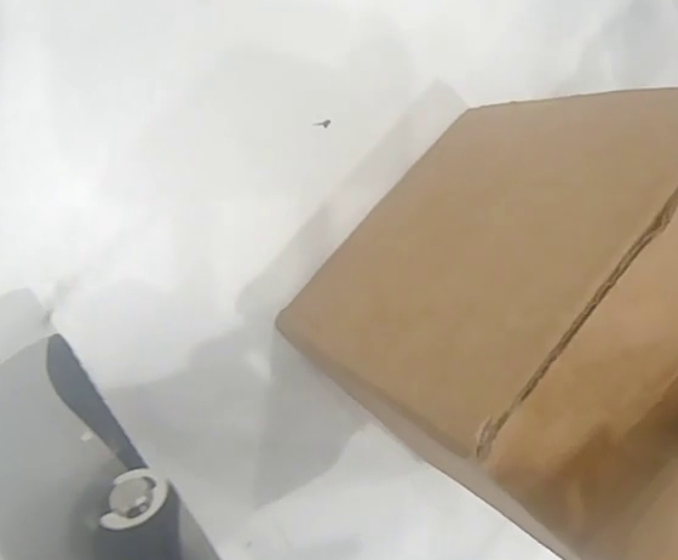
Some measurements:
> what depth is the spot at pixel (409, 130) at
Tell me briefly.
Looks like 15.5 centimetres.
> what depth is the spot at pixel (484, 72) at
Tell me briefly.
Looks like 16.2 centimetres.
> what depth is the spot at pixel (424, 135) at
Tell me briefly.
Looks like 15.8 centimetres.
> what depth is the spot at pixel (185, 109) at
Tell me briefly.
Looks like 13.1 centimetres.
